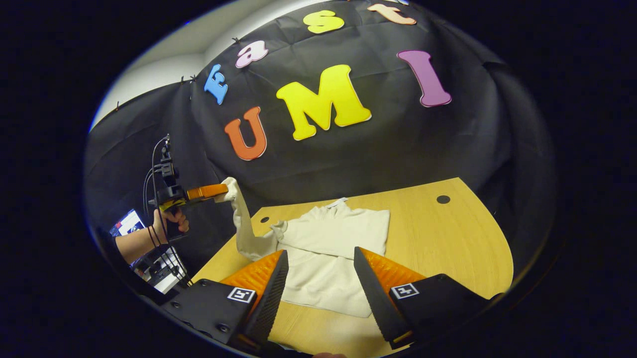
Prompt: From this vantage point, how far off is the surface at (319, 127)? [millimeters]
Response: 645

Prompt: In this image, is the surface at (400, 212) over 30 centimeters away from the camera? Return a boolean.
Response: true

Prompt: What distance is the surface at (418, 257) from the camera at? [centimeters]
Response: 30.3

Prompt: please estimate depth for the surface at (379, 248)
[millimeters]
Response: 379

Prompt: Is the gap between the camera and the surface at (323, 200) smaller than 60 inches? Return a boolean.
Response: true

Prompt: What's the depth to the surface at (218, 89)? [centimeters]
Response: 67.1

